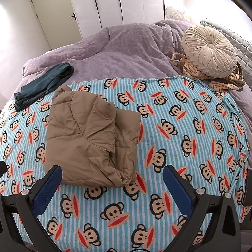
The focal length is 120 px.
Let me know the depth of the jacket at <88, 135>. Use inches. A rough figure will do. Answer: Approx. 12 in
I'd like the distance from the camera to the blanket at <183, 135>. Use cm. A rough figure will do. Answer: Approx. 42 cm
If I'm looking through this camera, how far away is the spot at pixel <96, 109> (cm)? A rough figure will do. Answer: Approx. 33 cm
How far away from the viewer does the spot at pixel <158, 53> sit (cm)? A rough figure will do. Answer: Approx. 68 cm
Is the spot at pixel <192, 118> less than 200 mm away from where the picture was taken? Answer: No
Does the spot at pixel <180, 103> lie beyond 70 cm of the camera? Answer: No
